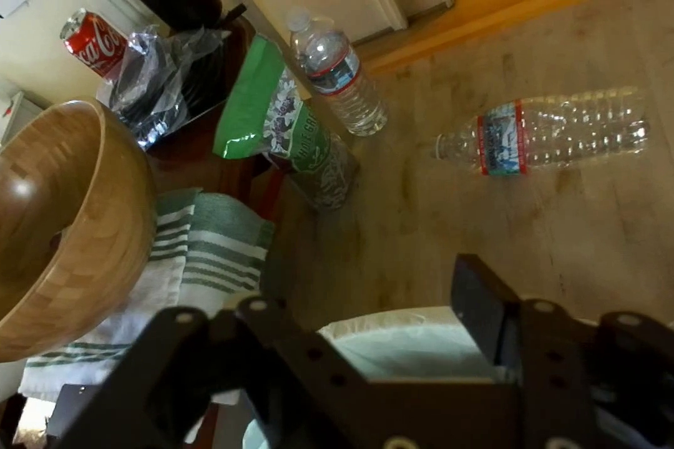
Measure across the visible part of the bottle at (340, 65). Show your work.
Real size ≈ 5.8 cm
Endpoints: (312, 84), (356, 55)
Size in the image = √((356 - 312)² + (84 - 55)²) = 53 px
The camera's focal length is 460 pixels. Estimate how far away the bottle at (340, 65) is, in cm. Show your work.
Distance = focal length × real size / size in the image = 460 × 5.8 / 53 = 50.3 cm
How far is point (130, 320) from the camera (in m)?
0.475
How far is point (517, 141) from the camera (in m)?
0.442
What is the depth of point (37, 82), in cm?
234.3
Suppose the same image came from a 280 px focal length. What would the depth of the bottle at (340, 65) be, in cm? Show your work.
Distance = focal length × real size / size in the image = 280 × 5.8 / 53 = 30.6 cm
